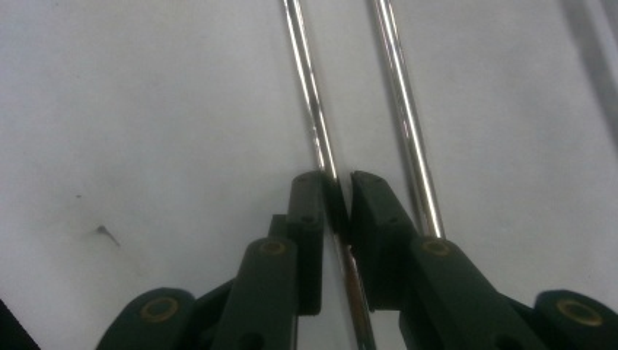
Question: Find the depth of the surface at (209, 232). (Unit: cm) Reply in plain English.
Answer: Depth: 11.1 cm.

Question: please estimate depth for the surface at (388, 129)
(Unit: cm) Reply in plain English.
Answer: Its depth is about 10.8 cm.

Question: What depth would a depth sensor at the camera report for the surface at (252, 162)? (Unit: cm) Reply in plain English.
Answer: Approximately 10.8 cm.

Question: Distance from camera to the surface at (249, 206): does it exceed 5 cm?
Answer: Yes

